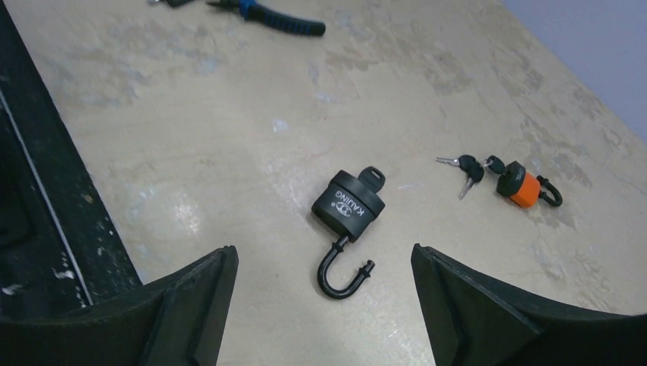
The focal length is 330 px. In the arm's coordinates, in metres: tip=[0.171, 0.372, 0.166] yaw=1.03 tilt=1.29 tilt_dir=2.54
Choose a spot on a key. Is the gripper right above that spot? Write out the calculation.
Key: pixel (477, 171)
Spot straight below the gripper: (280, 324)
Gap right in the picture ≈ 0.220 m
Gap up in the picture ≈ 0.174 m
Picture right, in the arm's axes = (cos(yaw), sin(yaw)) = (cos(1.03), sin(1.03)) = (0.515, 0.857)
Picture up, in the arm's axes = (-sin(yaw), cos(yaw)) = (-0.857, 0.515)
Move = gap right × picture right + gap up × picture up = 0.220 × (0.515, 0.857) + 0.174 × (-0.857, 0.515) = (-0.036, 0.278) m
Target = tip + move = (0.171, 0.372) + (-0.036, 0.278) = (0.135, 0.650) m
Length of the move = √((-0.036)² + 0.278²) = 0.280 m
Lined up (within 0.02 m)? 0.280 ≥ 0.02, so no
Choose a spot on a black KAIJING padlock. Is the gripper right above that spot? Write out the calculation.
Black KAIJING padlock: pixel (349, 205)
Spot straight below the gripper: (280, 324)
Gap right in the picture ≈ 0.054 m
Gap up in the picture ≈ 0.101 m
Picture right, in the arm's axes = (cos(yaw), sin(yaw)) = (cos(1.03), sin(1.03)) = (0.515, 0.857)
Picture up, in the arm's axes = (-sin(yaw), cos(yaw)) = (-0.857, 0.515)
Move = gap right × picture right + gap up × picture up = 0.054 × (0.515, 0.857) + 0.101 × (-0.857, 0.515) = (-0.059, 0.098) m
Target = tip + move = (0.171, 0.372) + (-0.059, 0.098) = (0.112, 0.470) m
Length of the move = √((-0.059)² + 0.098²) = 0.114 m
Lined up (within 0.02 m)? 0.114 ≥ 0.02, so no
